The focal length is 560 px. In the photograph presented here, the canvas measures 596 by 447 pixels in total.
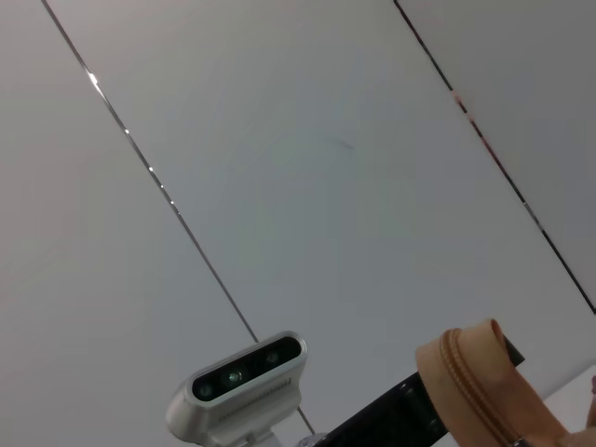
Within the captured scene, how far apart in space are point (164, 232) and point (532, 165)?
1.582ft

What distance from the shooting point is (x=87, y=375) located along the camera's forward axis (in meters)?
0.703

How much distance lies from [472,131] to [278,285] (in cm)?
34.2

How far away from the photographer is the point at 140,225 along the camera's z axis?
2.374 feet

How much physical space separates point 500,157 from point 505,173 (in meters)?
0.023

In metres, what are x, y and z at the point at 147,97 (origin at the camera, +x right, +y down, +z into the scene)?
(-0.204, -0.167, 0.740)

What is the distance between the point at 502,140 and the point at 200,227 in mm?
417

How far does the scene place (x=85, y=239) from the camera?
2.340 feet

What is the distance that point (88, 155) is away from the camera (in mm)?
723

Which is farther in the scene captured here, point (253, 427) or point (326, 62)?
point (326, 62)

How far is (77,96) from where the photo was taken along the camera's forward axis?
728 mm

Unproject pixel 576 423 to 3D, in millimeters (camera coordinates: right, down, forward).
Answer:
(324, 236, 676)

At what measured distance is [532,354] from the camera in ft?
2.553

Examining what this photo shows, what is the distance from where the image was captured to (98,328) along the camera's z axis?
70.8cm

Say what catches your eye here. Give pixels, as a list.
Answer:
- curved tan zipper (474, 382)

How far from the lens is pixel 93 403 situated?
2.302 feet
